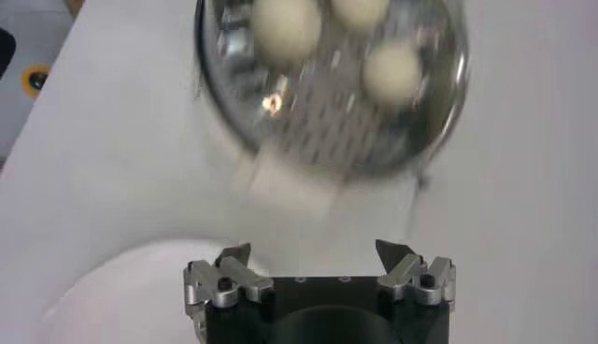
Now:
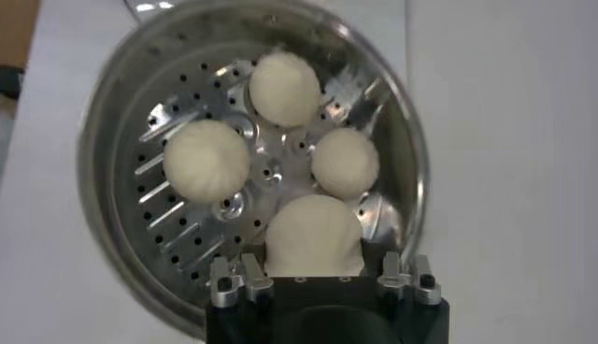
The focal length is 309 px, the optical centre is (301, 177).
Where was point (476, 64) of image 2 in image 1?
[515, 50]
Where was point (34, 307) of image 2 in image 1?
[82, 126]
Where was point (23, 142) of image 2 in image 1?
out of view
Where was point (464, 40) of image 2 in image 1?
[510, 28]
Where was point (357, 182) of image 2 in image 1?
[403, 87]
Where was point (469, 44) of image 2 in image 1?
[514, 32]
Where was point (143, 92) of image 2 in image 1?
out of view
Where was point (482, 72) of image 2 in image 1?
[519, 57]
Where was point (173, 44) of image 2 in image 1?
out of view
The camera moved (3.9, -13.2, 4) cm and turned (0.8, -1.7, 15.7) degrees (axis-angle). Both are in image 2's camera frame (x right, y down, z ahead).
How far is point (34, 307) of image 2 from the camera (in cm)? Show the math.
Match in image 1: (82, 126)
Lens distortion: small
Corrected for the turn = (82, 126) rotated by (-0.8, 1.7, -15.7) degrees = (91, 190)
Parallax in y = 190 - 307 = -117 px
Pixels from centre = 190 - 177 = 13 px
Depth = (focal length * move down - pixels from centre * move ahead) / parallax = (309 * (-13.2) - 13 * 4) / (-117) = (-4078.8 - 52) / (-117) = -4130.8 / (-117) = 35.3 cm
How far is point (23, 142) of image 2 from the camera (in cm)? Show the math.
Match in image 1: out of view, so can't triangulate
Estimated depth ≈ 37.9 cm
